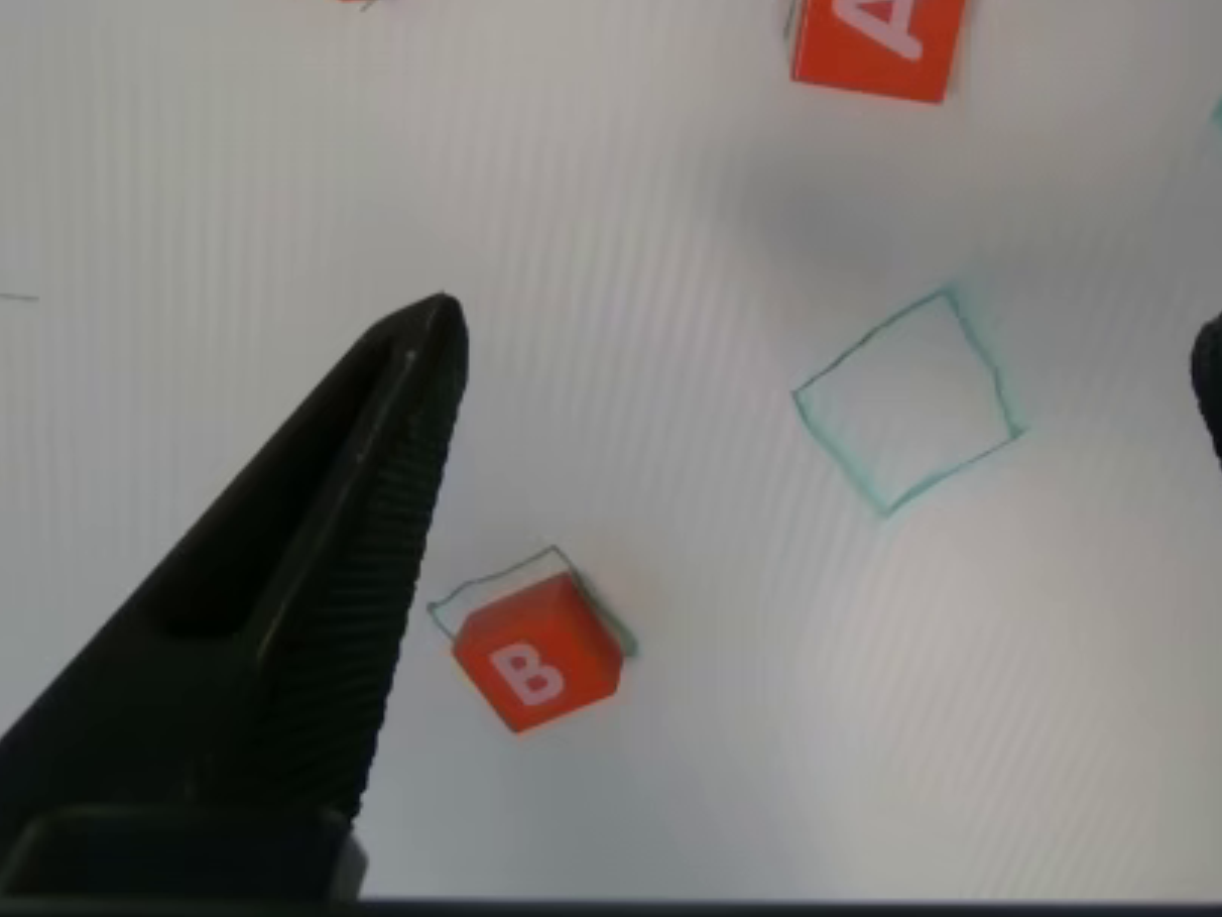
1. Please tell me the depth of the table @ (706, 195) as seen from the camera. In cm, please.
20.7 cm.
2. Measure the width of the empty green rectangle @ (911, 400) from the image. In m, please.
0.043 m.
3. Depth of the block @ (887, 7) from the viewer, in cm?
17.7 cm.
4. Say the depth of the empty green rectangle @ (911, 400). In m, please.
0.224 m.
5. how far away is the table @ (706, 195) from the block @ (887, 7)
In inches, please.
2.1 in.
